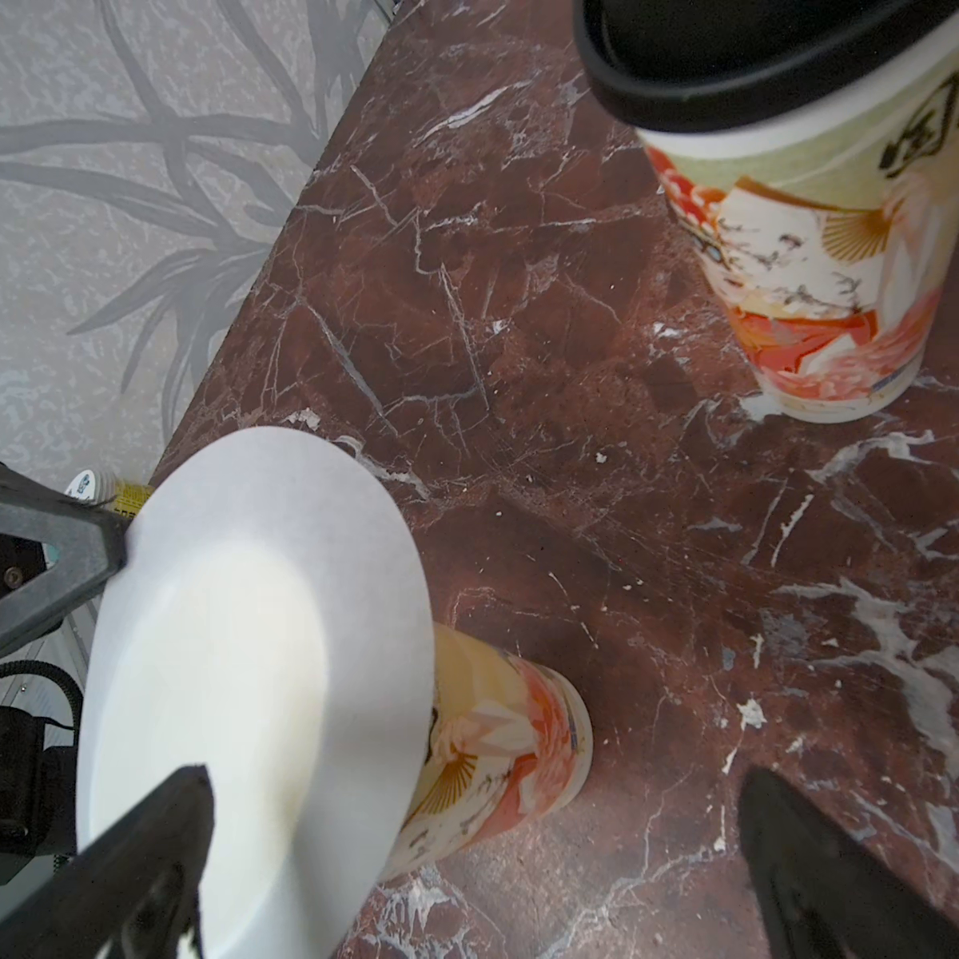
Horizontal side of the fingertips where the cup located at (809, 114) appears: right
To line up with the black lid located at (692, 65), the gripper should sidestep right.
